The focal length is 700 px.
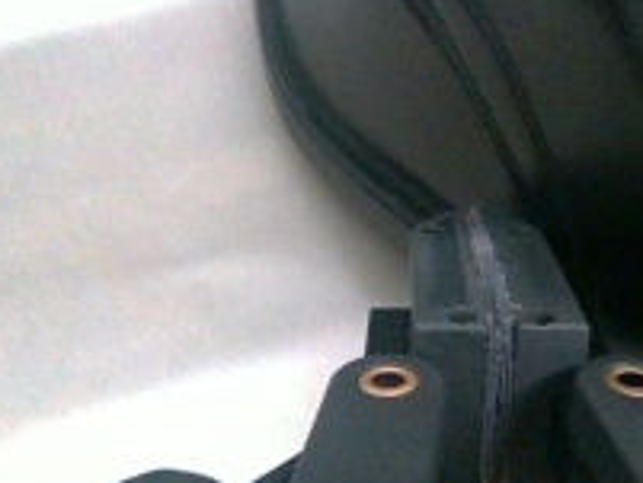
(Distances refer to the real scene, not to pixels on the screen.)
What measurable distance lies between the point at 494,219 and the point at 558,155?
0.016 metres

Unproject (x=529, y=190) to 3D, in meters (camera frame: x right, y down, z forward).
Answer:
(0.030, -0.007, 0.099)

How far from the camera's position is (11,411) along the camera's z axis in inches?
5.92

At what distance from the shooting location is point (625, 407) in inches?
2.54

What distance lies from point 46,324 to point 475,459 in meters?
0.113

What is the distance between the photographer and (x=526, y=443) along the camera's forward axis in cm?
8.0

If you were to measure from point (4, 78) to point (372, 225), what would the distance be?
0.407 ft

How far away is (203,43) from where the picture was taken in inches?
8.35

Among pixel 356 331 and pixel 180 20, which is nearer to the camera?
pixel 356 331

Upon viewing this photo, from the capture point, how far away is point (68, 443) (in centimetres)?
14.4

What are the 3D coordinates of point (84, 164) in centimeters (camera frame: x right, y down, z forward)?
(-6.1, -2.0, 19.0)

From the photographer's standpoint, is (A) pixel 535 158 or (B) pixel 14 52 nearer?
(A) pixel 535 158

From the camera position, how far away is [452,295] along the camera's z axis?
84 mm

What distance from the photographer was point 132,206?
0.587 feet

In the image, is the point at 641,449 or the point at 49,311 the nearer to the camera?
the point at 641,449

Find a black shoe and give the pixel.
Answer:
(449, 75)

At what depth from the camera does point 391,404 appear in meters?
0.068

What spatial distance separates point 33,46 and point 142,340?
11.4cm
